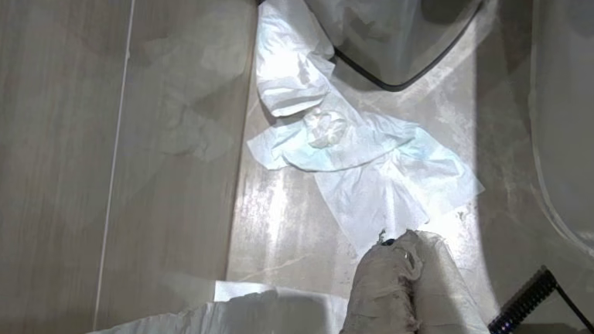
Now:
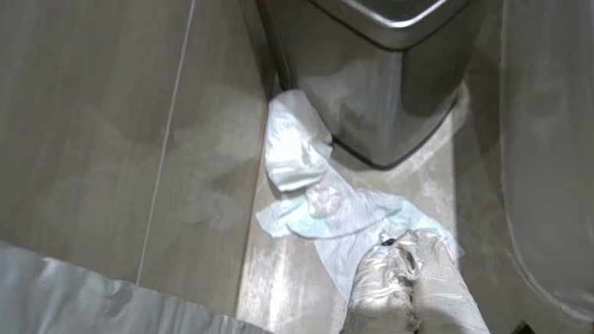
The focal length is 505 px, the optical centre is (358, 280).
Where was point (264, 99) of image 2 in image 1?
[253, 0]
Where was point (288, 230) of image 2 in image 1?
[284, 162]
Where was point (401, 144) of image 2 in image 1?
[417, 59]
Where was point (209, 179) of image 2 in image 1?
[188, 109]
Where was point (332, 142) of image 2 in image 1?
[335, 56]
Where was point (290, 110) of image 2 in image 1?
[284, 15]
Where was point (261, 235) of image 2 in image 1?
[253, 166]
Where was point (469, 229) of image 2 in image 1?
[489, 161]
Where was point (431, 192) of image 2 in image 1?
[448, 117]
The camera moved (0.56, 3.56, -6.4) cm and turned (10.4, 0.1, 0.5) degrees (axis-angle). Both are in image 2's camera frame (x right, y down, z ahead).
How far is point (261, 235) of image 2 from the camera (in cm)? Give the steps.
In image 1: (253, 166)
Lens distortion: small
Corrected for the turn = (253, 166) rotated by (-10.4, -0.1, -0.5) degrees = (254, 260)
Shift in y = 260 - 235 = 25 px
Pixels from centre = 260 - 280 = -20 px
Depth = (focal length × move down - pixels from centre × move ahead) / shift = (505 × 3.56 - (-20) × (-6.4)) / 25 = (1797.8 - 128) / 25 = 1669.8 / 25 = 66.8 cm
